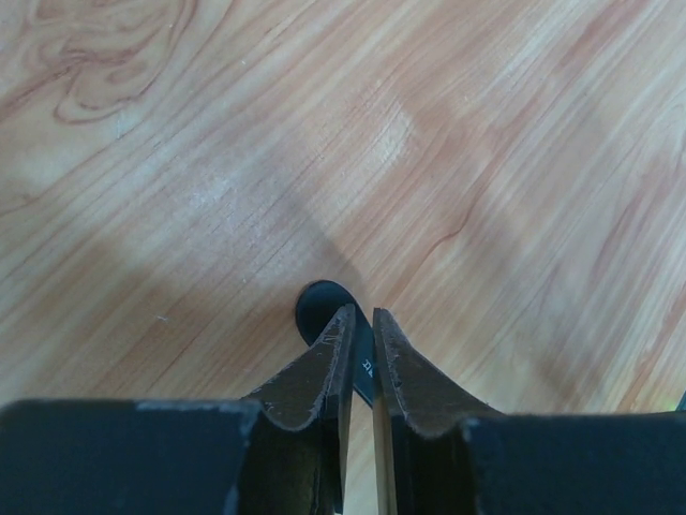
<question>Point (x=64, y=143) — depth?</question>
<answer>110mm</answer>
<question>does point (x=637, y=315) sit closer to the lens than point (x=488, y=256) does</question>
<answer>nope</answer>
<question>point (x=577, y=315) or point (x=191, y=135) nearer to camera</question>
<answer>point (x=191, y=135)</answer>
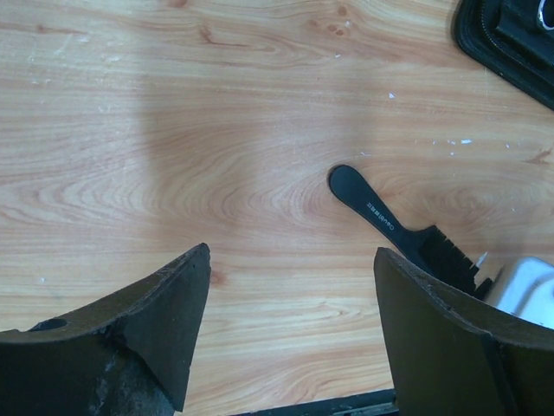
<question>Point (x=41, y=87) — depth?</question>
<answer>188mm</answer>
<question>does point (x=235, y=243) sit closer to the lens than point (x=241, y=35) does</question>
<answer>nope</answer>
<question>point (x=395, y=158) or point (x=149, y=83) nearer to camera</question>
<answer>point (x=149, y=83)</answer>
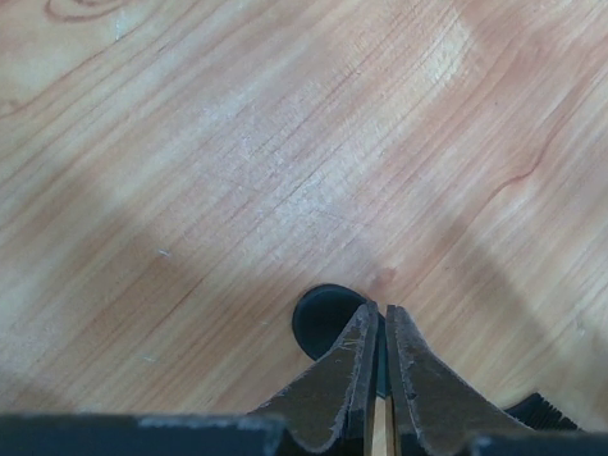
<question>Point (x=278, y=179) — depth?</question>
<answer>141mm</answer>
<question>does point (x=293, y=213) sit closer to the lens than point (x=4, y=206) does</question>
<answer>nope</answer>
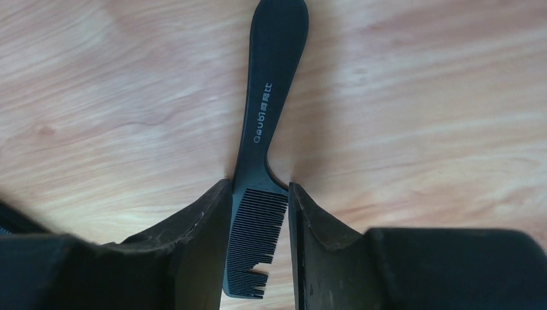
<question>Point (x=526, y=69) — depth?</question>
<answer>107mm</answer>
<question>does point (x=278, y=210) sit closer to the lens than point (x=282, y=256) does</question>
<answer>yep</answer>
